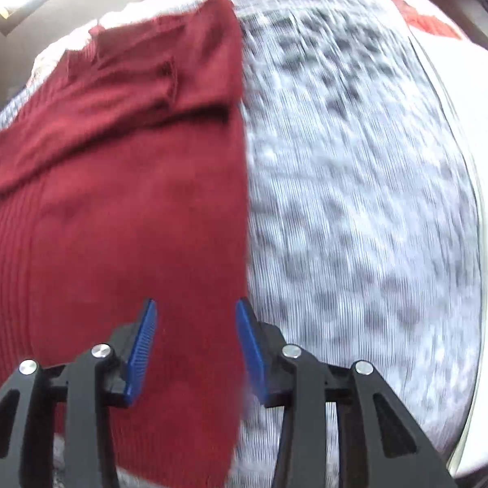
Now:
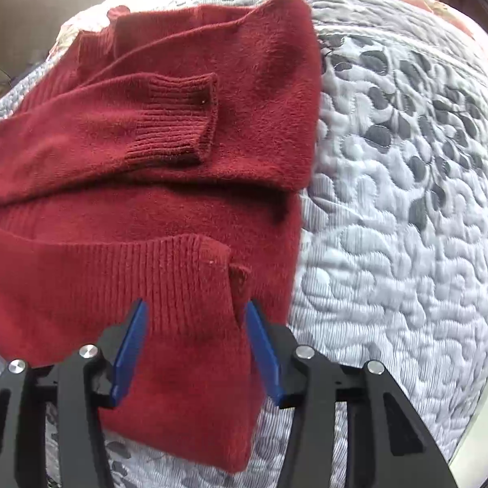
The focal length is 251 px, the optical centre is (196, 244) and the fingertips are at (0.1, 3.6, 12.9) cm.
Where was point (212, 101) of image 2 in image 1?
[173, 70]
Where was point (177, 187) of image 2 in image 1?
[154, 126]
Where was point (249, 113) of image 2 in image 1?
[198, 70]
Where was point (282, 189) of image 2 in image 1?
[224, 104]
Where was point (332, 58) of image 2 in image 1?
[250, 29]
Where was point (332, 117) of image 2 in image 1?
[253, 62]
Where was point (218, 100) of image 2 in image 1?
[176, 68]
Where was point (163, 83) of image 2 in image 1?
[138, 67]
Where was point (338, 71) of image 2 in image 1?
[255, 36]
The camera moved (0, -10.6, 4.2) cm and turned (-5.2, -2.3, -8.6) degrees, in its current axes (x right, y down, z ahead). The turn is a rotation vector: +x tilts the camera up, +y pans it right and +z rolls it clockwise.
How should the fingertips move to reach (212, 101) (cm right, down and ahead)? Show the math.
Match in image 1: (173, 70)
Lens distortion: too large to triangulate
Depth by eye: about 17.3 cm
Right of the camera: about 1.2 cm
Down from the camera: about -11.2 cm
From the fingertips = (right, down, depth) - fingertips = (1.2, -11.2, 17.3) - (0.1, 3.6, 12.9) = (1.1, -14.8, 4.4) cm
Is that point where the fingertips would close? no
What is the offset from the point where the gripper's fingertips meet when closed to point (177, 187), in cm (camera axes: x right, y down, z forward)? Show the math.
Match in image 1: (154, 126)
Lens distortion: too large to triangulate
Depth by eye: about 18.6 cm
Right of the camera = (x - centre x) * depth / focal length = (177 - 196) * 18.6 / 251 = -1.4 cm
Down from the camera = (y - centre y) * depth / focal length = (187 - 244) * 18.6 / 251 = -4.2 cm
From the fingertips = (right, down, depth) - fingertips = (-1.4, -4.2, 18.6) - (0.1, 3.6, 12.9) = (-1.5, -7.8, 5.7) cm
Is that point where the fingertips would close? no
